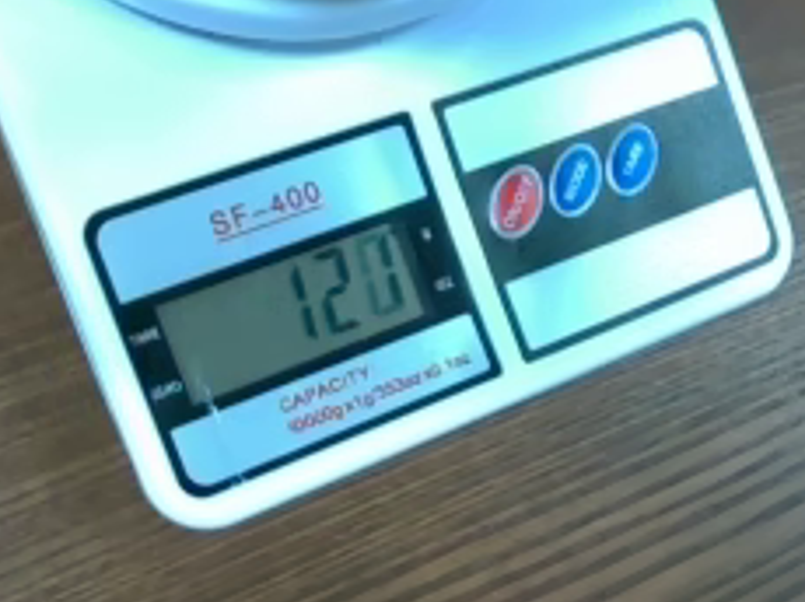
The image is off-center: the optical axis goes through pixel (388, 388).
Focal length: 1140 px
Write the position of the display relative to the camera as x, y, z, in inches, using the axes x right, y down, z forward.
-0.5, -0.7, 8.6
